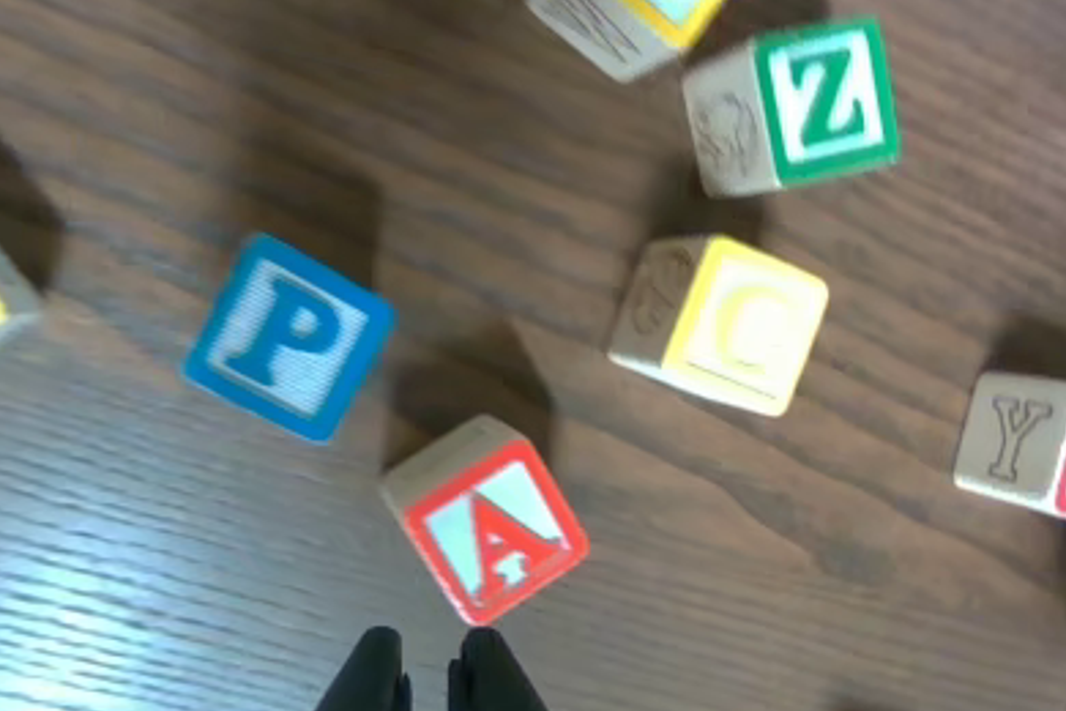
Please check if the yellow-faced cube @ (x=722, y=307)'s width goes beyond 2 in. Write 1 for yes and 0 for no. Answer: 0
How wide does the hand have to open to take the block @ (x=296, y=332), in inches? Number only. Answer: 1.2
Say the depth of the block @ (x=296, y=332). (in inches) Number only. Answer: 6.5
